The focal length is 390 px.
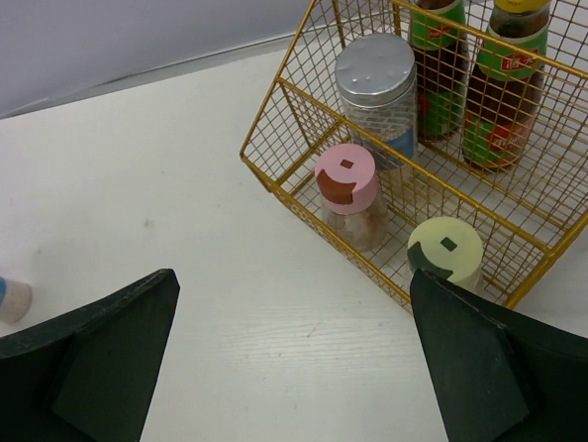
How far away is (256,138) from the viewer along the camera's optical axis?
1.715 feet

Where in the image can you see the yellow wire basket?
[276,170]

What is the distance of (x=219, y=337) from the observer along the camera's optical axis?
431 mm

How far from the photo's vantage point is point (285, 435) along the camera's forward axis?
37.1 centimetres

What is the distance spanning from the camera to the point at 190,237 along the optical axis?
49.5 cm

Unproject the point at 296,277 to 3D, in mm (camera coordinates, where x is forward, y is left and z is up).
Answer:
(430, -3, -63)

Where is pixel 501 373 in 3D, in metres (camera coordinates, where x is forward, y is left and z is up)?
(0.081, -0.043, -0.032)

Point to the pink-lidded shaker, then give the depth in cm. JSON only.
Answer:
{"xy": [346, 176], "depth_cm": 29.1}

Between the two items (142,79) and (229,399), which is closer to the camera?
(229,399)

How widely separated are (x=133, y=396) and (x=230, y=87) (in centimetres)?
52.9

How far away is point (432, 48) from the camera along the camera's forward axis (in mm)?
289

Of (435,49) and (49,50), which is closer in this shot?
(435,49)

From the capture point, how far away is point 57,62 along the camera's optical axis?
2.191 feet

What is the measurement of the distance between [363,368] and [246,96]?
39.2 cm

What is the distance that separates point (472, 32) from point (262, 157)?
1.011ft

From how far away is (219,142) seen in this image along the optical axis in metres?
0.542

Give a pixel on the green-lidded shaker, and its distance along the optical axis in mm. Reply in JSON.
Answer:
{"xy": [444, 250], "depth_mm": 248}

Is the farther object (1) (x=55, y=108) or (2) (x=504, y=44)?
(1) (x=55, y=108)

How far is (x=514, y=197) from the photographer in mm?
369

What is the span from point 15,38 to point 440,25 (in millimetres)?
671
